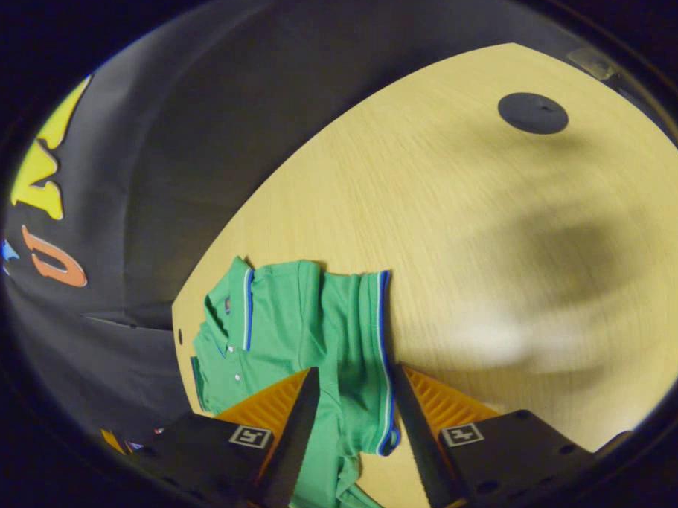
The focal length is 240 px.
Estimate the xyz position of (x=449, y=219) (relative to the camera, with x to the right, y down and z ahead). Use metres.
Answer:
(0.069, -0.025, 0.136)

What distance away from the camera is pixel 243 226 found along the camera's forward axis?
13.01 inches

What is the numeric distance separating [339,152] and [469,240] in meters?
0.17

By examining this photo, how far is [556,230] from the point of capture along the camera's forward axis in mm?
88

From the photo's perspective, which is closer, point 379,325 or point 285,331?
point 379,325

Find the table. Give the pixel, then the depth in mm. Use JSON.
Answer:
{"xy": [488, 214], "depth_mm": 119}

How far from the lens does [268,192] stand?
0.30 m

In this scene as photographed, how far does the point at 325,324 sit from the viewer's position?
185 millimetres

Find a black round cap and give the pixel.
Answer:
[533,112]

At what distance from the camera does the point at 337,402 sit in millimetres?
155

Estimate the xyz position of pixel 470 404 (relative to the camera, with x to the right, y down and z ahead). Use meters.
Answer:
(0.058, 0.076, 0.073)

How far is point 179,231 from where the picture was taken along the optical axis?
0.36 meters

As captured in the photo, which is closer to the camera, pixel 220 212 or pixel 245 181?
pixel 245 181

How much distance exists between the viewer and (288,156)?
288 millimetres

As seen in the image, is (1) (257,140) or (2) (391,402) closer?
(2) (391,402)

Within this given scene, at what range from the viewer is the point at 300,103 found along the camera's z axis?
211 millimetres

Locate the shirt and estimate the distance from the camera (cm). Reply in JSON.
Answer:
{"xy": [280, 318], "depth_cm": 22.0}

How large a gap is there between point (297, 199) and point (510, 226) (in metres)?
0.21

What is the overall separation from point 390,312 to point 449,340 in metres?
0.05

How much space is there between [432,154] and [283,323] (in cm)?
21.2
